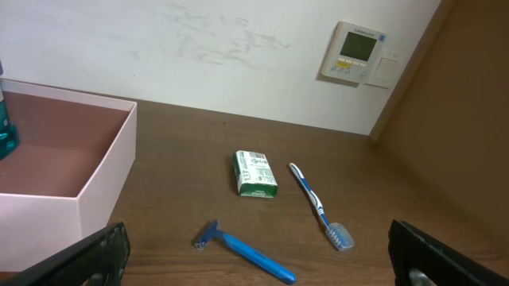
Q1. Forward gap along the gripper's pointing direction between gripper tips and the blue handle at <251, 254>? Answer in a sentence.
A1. To be level with the blue handle at <251, 254>, the gripper must still advance 135 millimetres.

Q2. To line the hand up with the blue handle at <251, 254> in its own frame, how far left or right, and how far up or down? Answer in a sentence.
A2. The in-plane displacement from the gripper axis to the blue handle at <251, 254> amounts to 1 millimetre left and 160 millimetres down.

